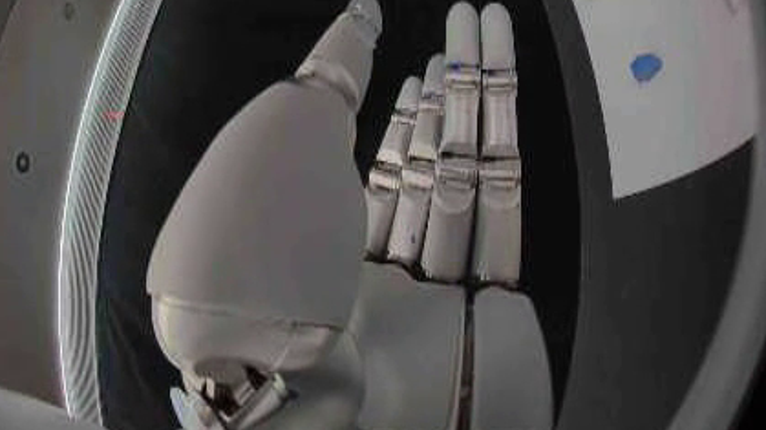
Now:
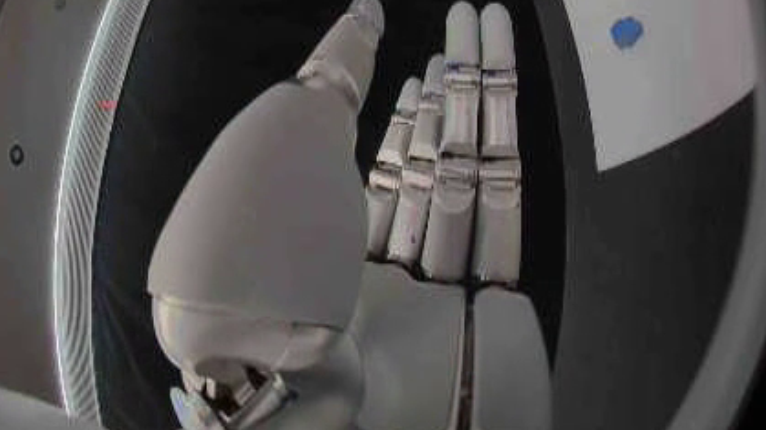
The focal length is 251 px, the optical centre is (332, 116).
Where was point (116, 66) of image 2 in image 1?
[123, 76]
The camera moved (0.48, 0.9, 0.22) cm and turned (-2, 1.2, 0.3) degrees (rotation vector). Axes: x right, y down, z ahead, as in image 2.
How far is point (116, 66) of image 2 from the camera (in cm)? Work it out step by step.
In image 1: (123, 76)
Lens distortion: too large to triangulate
Depth by eye ≈ 102.1 cm
